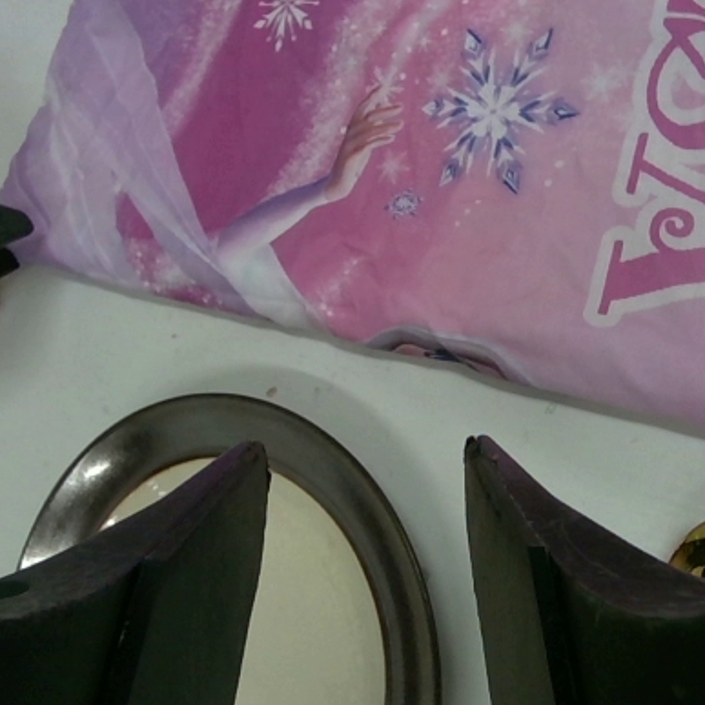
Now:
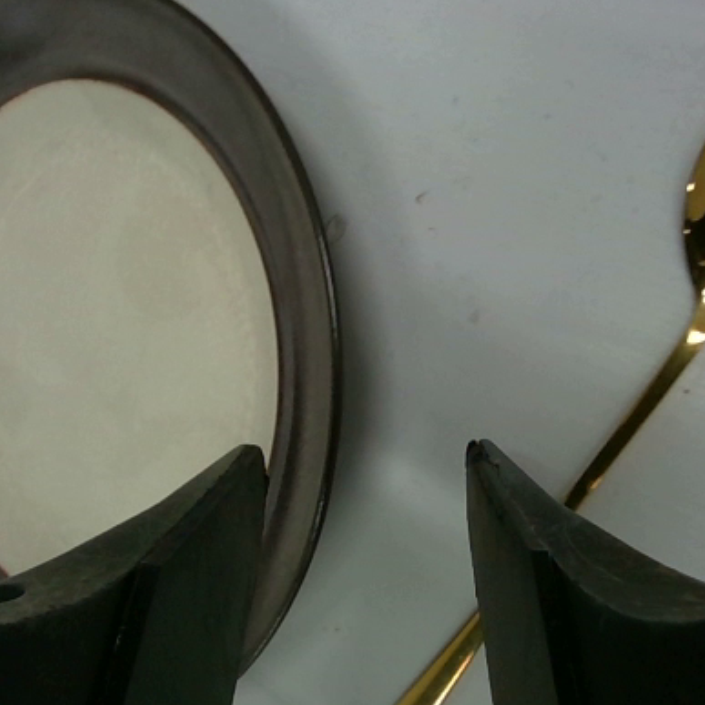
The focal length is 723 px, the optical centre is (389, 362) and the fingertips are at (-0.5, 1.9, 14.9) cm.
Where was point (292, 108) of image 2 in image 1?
[392, 492]
